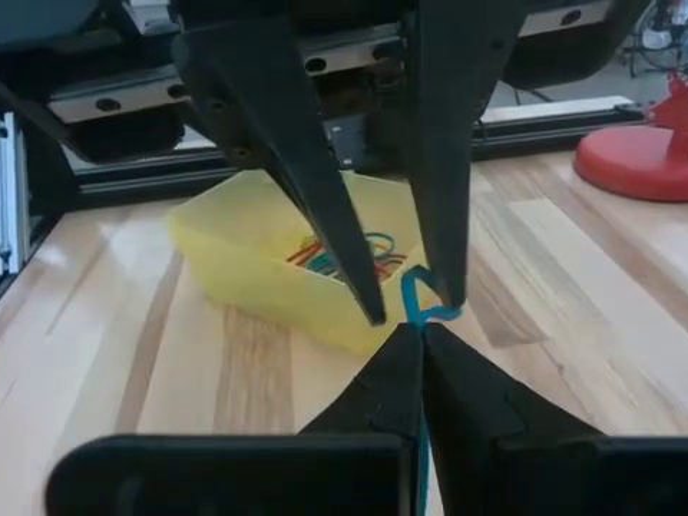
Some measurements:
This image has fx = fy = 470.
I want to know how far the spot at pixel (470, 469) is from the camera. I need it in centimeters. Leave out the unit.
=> 7
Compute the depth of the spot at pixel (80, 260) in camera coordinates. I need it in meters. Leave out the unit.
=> 0.43
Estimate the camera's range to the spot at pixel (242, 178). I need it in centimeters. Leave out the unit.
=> 40
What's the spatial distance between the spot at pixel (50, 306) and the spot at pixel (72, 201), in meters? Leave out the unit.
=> 0.17
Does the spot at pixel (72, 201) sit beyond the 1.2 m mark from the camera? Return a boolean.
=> False
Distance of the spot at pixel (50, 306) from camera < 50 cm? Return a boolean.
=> True
